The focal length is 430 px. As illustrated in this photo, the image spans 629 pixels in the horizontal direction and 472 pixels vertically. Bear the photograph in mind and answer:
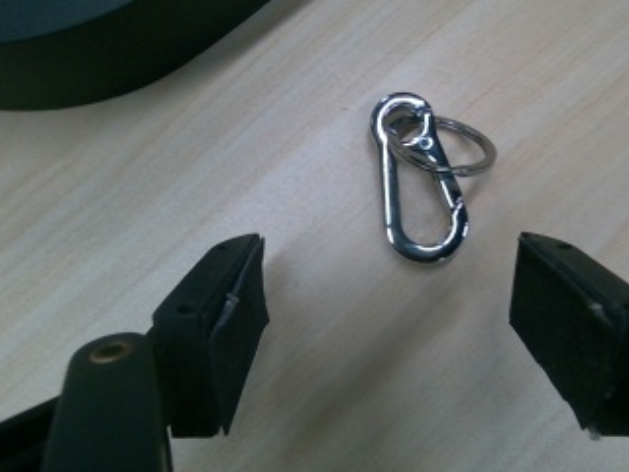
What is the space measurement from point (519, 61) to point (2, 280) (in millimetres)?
162

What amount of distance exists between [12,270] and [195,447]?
0.068 meters

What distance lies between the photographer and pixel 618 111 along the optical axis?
0.127m

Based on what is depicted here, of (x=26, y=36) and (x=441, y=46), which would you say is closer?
(x=26, y=36)

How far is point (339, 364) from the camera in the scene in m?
0.116

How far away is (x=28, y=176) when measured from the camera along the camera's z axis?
123 mm

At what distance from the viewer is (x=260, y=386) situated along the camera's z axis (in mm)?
115

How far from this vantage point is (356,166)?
12.4 centimetres

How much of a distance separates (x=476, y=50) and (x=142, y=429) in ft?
0.436

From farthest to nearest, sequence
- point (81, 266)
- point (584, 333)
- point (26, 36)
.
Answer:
point (81, 266)
point (26, 36)
point (584, 333)

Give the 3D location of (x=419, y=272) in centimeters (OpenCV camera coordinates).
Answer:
(3.0, 1.0, 11.9)

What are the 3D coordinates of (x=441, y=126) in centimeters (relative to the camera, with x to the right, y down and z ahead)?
(3.8, -3.3, 12.5)

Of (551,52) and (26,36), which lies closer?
(26,36)

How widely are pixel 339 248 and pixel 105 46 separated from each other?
0.077 meters

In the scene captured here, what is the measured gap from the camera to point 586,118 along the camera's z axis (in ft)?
0.414

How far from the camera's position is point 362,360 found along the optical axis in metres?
0.116

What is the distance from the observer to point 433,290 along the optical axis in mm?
119

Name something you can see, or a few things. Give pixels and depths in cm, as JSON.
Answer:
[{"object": "carabiner clip", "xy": [419, 177], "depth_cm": 12.3}]
